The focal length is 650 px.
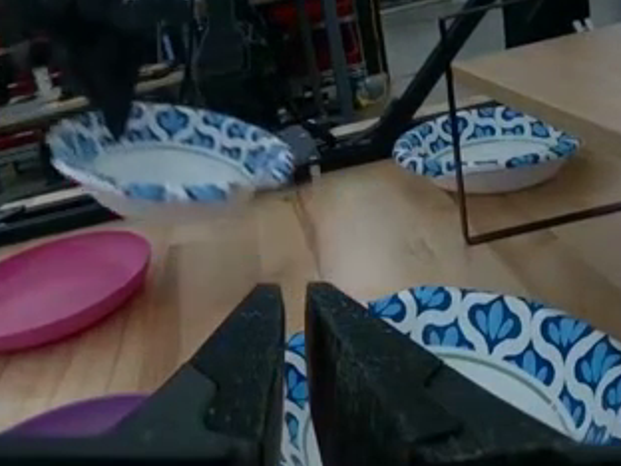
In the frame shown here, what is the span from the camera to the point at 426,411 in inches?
2.62

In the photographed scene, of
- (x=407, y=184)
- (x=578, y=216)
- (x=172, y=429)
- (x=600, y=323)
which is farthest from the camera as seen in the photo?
(x=407, y=184)

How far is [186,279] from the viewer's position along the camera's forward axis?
576 millimetres

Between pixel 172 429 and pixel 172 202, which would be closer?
pixel 172 429

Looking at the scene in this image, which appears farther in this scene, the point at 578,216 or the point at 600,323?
the point at 578,216

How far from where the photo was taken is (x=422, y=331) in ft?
1.295

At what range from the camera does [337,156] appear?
0.765m

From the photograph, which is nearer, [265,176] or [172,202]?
[172,202]

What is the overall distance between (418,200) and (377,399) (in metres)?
0.577

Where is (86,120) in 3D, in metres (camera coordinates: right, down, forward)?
(-0.180, -0.090, 0.498)

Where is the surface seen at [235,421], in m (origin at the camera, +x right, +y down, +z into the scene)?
(-0.007, 0.018, 0.062)

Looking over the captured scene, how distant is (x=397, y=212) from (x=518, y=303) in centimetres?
26.3

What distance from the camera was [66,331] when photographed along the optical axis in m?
0.503

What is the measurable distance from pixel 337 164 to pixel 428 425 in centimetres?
71.1

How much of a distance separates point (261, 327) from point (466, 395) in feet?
0.093

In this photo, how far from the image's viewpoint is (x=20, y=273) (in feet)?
2.051

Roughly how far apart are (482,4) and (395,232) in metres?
0.318

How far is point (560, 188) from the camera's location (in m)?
0.597

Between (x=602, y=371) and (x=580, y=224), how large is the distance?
242mm

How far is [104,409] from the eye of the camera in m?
0.380

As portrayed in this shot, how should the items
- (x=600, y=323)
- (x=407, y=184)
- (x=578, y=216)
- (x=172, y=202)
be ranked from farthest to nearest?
1. (x=407, y=184)
2. (x=578, y=216)
3. (x=172, y=202)
4. (x=600, y=323)

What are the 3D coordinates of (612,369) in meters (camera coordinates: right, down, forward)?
(0.137, 0.062, 0.312)

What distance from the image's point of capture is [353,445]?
0.082 meters
